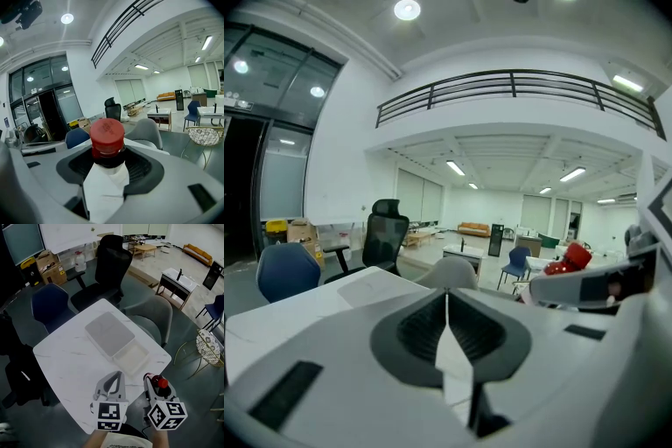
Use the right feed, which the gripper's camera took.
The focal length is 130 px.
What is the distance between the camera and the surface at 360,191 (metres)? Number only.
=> 2.645
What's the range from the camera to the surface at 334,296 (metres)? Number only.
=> 0.355
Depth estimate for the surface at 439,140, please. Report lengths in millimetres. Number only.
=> 2527
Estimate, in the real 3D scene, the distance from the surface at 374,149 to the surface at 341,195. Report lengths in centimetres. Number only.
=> 125.2
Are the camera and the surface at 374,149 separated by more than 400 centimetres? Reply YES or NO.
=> NO
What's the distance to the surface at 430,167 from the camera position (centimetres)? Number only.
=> 454.2
